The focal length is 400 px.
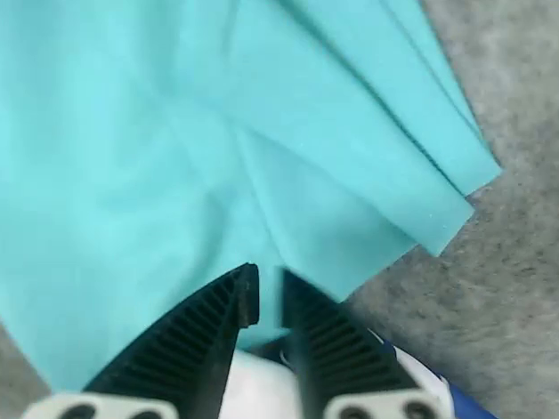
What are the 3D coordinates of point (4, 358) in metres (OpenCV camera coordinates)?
(-0.141, 0.076, 0.208)

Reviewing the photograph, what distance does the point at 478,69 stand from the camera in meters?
0.135

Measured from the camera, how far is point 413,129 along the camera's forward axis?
0.145m

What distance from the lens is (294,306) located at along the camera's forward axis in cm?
10.9

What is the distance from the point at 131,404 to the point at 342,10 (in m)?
0.124

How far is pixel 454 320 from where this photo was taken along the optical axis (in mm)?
181

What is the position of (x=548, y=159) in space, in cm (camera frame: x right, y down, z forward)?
(10.0, -1.8, 14.7)

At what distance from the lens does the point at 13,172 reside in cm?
15.3

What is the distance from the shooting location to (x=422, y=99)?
0.461 feet

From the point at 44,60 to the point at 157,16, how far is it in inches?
1.73

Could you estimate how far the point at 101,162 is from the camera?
147 millimetres

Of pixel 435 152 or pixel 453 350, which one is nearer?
pixel 435 152

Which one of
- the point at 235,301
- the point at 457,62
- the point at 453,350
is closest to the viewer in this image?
the point at 235,301

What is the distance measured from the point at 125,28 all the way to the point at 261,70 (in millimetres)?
45

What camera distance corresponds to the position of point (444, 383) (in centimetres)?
17.4

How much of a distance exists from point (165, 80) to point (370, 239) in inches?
3.72

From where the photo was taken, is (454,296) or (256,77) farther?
(454,296)

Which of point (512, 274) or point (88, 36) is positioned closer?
point (88, 36)

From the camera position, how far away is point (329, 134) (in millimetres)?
141

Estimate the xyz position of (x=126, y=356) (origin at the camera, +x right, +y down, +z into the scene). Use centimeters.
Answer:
(-3.3, 3.2, 8.7)

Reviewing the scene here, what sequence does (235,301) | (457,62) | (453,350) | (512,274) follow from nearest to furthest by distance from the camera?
(235,301) → (457,62) → (512,274) → (453,350)

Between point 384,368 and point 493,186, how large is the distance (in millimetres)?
99
